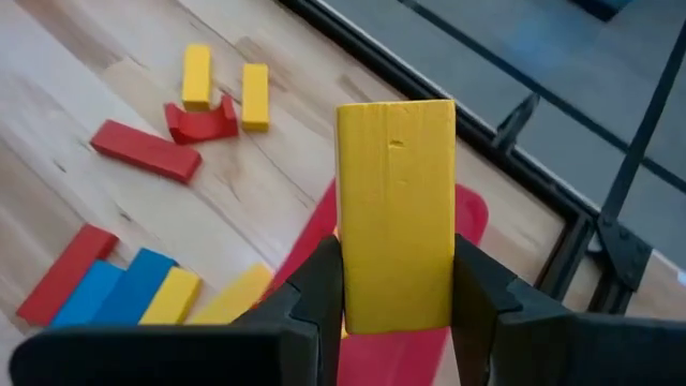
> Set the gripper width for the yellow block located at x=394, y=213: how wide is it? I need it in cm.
3.0 cm or so.
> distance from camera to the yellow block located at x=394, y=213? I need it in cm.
About 8.8 cm.
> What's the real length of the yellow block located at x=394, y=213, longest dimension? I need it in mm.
Probably 59 mm.
